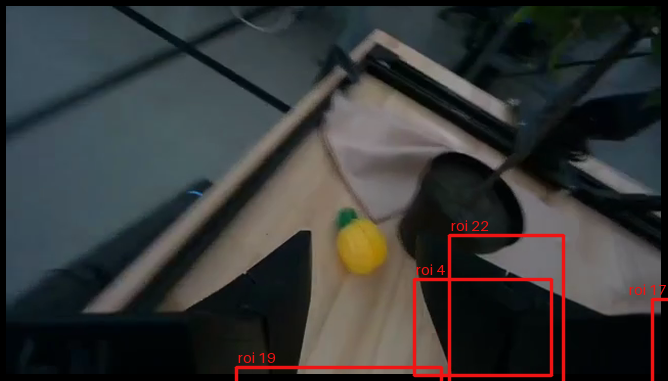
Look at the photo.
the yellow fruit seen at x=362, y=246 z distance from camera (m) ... 0.336
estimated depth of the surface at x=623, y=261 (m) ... 0.531
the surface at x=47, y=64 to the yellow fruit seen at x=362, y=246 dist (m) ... 1.759
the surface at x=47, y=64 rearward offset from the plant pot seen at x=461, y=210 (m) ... 1.062
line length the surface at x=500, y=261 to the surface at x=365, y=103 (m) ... 0.309
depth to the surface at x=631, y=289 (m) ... 0.496
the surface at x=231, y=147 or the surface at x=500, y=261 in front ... surface at x=500, y=261
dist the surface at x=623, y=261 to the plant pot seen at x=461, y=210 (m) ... 0.394
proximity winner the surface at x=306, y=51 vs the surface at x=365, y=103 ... surface at x=365, y=103
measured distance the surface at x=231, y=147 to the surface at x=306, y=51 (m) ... 0.997
